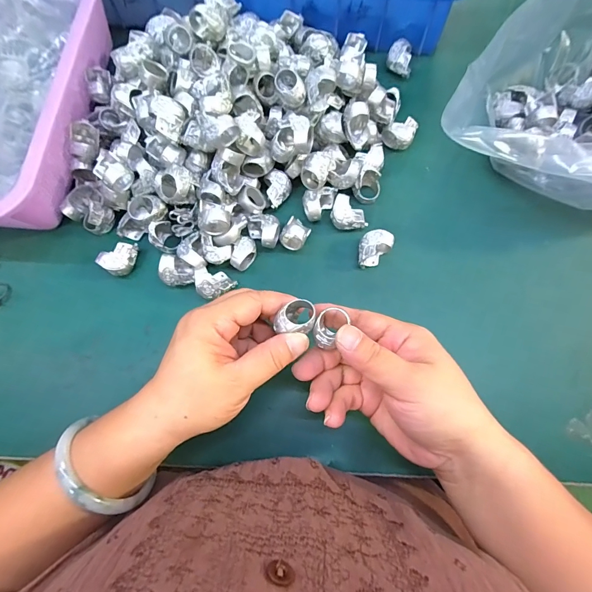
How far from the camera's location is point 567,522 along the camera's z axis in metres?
0.204

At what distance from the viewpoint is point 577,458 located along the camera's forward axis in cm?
27.4

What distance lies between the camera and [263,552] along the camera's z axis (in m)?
0.171

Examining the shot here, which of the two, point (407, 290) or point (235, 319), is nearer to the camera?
point (235, 319)

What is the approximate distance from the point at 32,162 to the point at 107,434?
21.4 centimetres

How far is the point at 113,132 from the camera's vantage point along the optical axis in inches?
13.20

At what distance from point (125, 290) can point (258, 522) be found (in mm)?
232

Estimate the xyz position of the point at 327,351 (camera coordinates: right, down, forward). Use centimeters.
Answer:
(2.2, 3.8, 24.4)

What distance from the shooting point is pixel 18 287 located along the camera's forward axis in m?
0.329

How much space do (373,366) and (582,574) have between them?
0.164 m

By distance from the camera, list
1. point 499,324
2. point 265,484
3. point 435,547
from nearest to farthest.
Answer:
1. point 435,547
2. point 265,484
3. point 499,324

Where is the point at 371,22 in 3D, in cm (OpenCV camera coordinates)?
(7.9, -28.8, 36.9)

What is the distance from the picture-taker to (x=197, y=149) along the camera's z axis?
0.309 meters

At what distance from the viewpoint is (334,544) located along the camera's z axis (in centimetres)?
17.7

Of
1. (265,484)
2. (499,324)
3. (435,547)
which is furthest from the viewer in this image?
(499,324)

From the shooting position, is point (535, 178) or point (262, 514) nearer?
point (262, 514)

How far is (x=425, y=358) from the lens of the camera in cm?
21.5

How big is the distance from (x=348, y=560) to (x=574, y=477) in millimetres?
217

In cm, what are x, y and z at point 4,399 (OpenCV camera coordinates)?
(-24.7, 8.8, 29.7)

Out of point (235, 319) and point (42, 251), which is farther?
point (42, 251)

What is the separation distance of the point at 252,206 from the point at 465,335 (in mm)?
224

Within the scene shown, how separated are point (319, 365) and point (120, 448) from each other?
132mm

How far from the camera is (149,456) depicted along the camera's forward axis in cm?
21.1
